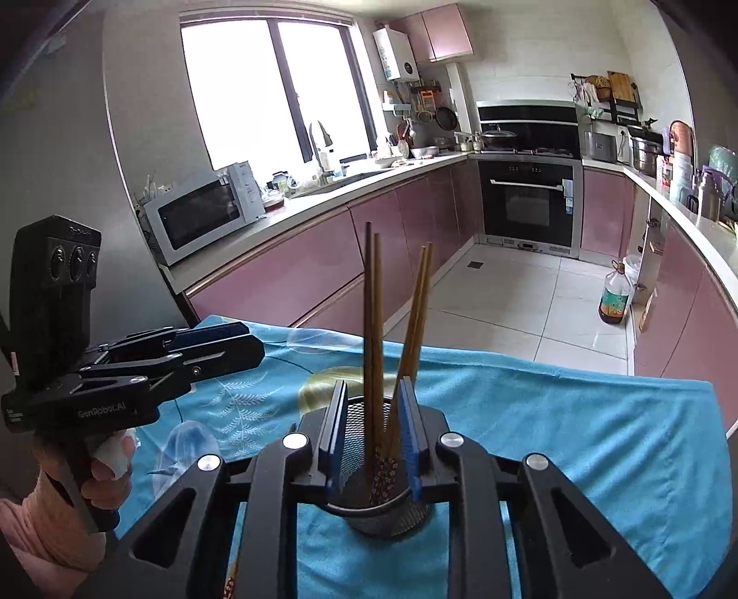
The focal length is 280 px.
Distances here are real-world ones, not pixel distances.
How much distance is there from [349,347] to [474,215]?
7.157 feet

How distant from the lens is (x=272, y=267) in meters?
0.901

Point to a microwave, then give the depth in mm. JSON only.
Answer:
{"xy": [203, 212], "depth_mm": 819}

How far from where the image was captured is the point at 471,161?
6.168 feet

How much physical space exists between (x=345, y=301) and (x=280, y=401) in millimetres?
903

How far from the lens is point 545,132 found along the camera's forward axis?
5.261 feet

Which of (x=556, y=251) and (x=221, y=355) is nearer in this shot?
(x=221, y=355)

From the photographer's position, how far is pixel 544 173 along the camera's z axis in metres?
1.557

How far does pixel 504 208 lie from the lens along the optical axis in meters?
1.959

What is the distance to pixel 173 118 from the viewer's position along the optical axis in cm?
82.8

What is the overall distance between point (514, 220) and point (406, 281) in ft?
3.873

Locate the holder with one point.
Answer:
[388, 502]

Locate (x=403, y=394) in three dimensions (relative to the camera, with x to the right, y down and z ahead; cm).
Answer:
(1.3, 2.9, 10.5)

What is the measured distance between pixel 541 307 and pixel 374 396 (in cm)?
162.1

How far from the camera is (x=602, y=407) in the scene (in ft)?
0.702

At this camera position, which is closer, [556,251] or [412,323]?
[412,323]

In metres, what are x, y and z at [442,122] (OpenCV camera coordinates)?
(0.676, -1.856, 2.137)

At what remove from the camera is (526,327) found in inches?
53.66

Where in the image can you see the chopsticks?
(373,322)

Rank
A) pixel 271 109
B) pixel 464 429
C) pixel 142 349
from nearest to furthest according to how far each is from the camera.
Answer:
pixel 142 349 < pixel 464 429 < pixel 271 109
